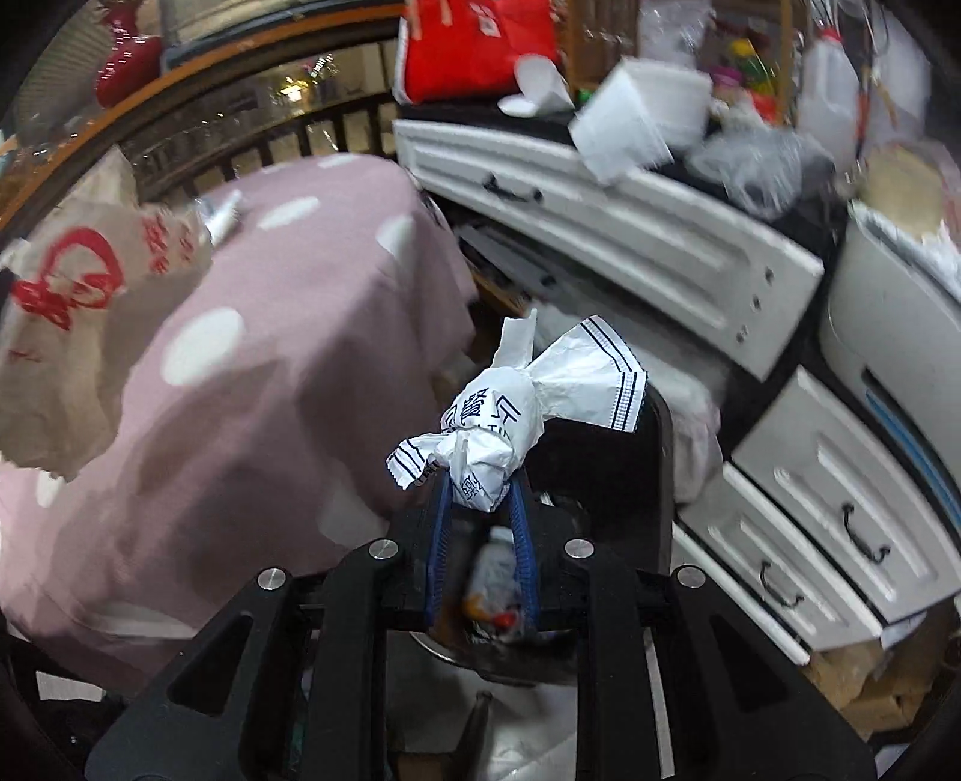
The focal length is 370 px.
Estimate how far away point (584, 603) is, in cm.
6.4
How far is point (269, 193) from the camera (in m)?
0.377
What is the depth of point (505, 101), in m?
0.422
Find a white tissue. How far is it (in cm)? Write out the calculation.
Location: (585, 378)
Edge pixels: (392, 475), (624, 343)
Span in the image = sqrt((624 - 392)**2 + (475 - 343)**2) = 267 px
Real span ~ 9.5 cm
Depth = focal length * real span / span in the image = 370 * 9.5 / 267 = 13.2 cm
